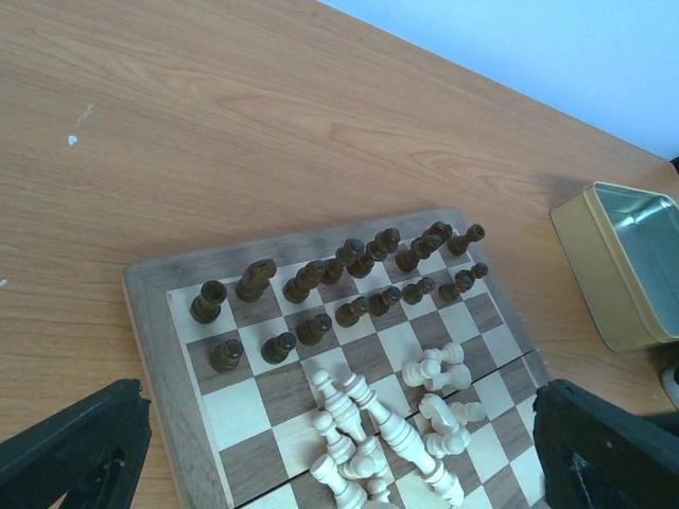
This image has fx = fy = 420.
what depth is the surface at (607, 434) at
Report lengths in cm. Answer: 6.9 centimeters
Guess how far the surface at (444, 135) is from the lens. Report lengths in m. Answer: 0.471 meters
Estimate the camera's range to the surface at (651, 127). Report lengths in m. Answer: 0.697 meters
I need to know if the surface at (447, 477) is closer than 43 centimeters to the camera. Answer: yes
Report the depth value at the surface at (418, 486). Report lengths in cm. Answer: 25.4 centimeters
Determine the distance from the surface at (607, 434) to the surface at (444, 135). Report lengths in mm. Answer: 443 millimeters
